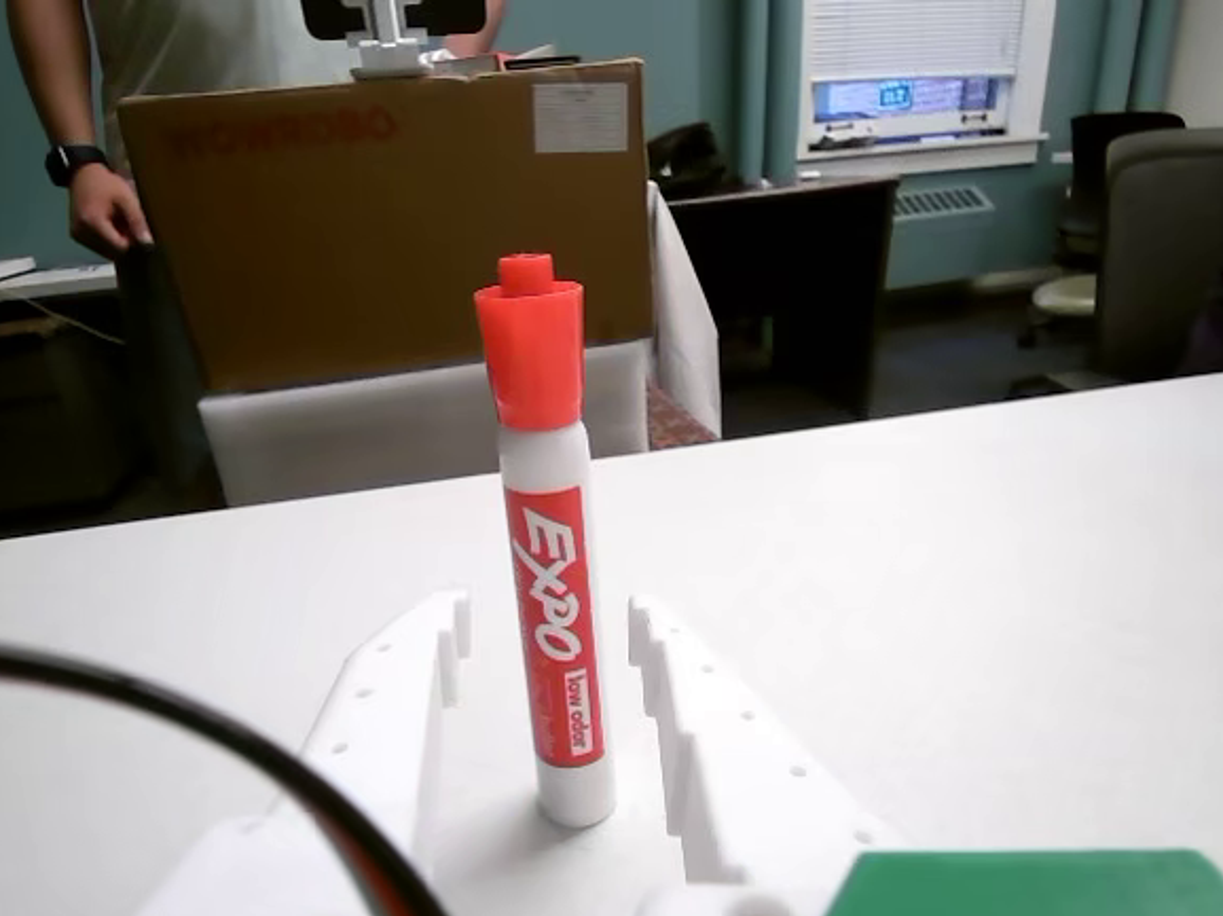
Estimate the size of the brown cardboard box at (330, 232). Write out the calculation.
Physical size: about 38.2 cm
Endpoints: (161, 247), (644, 207)
Apparent size = sqrt((644 - 161)^2 + (247 - 207)^2) = 485 px
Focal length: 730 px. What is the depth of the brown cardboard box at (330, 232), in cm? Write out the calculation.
Depth = focal length * physical size / apparent size = 730 * 38.2 / 485 = 57.5 cm
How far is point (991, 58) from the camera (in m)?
2.775
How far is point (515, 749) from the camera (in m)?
0.197
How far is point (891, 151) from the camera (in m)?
2.824
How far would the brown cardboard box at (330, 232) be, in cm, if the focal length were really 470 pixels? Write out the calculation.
Depth = focal length * physical size / apparent size = 470 * 38.2 / 485 = 37.0 cm
